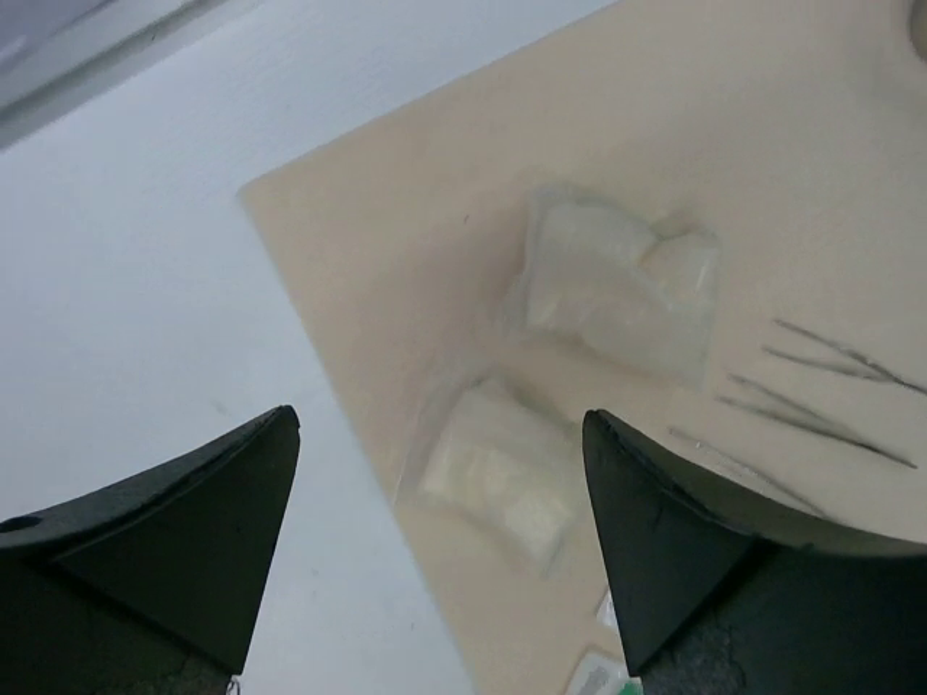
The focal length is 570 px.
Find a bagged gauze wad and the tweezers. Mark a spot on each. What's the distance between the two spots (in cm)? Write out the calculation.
Bagged gauze wad: pixel (619, 288), depth ≈ 31.1 cm
Tweezers: pixel (866, 368), depth ≈ 30.8 cm
Offset in the image plane ≈ 14.2 cm
Depth offset = 31.1 - 30.8 = 0.3 cm
Straight-line distance = sqrt(offset in the image plane^2 + depth offset^2) = sqrt(14.2^2 + 0.3^2) = 14.2 cm
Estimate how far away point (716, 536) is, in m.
0.072
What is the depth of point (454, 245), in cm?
31.4
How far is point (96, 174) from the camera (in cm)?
32.2
